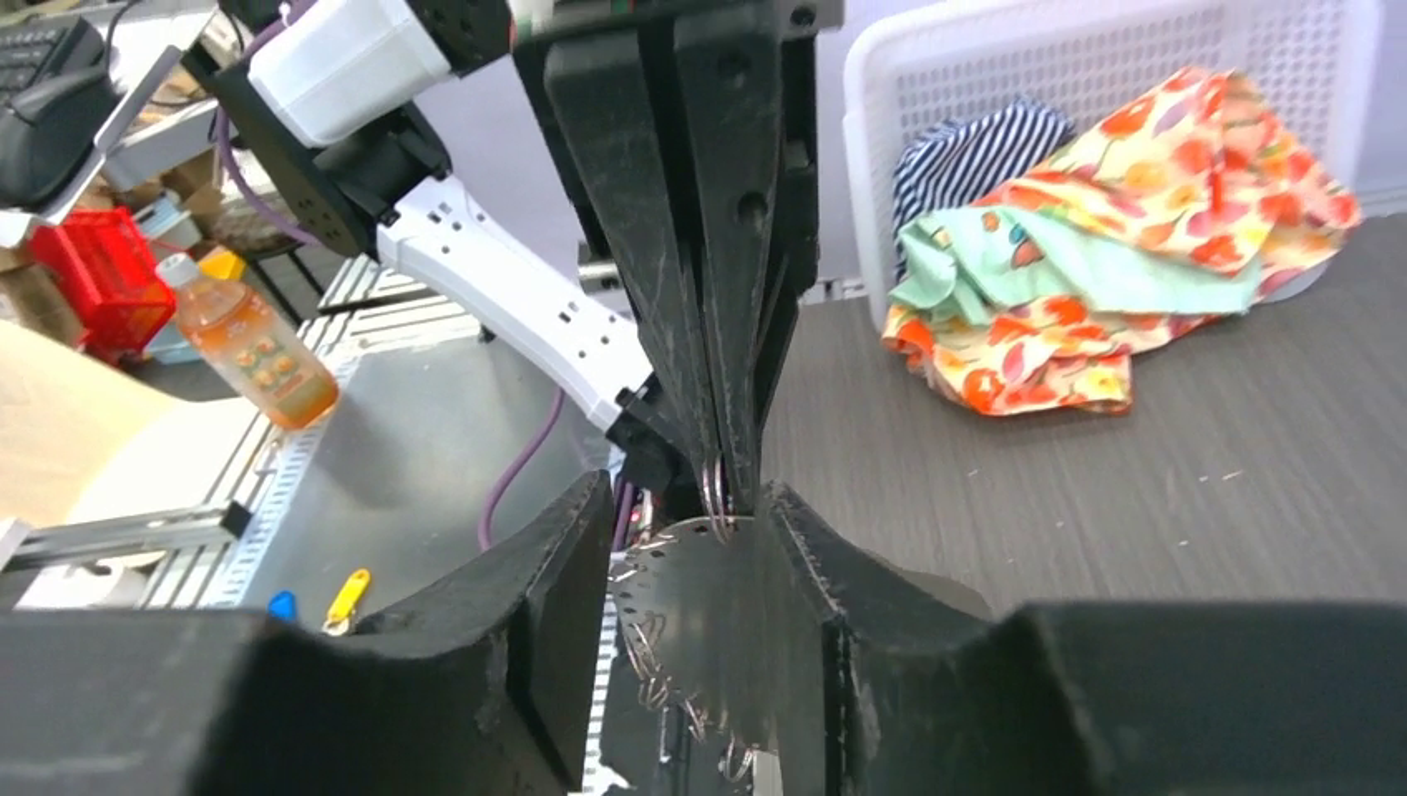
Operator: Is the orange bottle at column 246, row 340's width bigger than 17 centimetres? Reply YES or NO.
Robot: NO
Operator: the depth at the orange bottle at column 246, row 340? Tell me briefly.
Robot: Measured from the camera, the orange bottle at column 246, row 340 is 68.4 centimetres away.
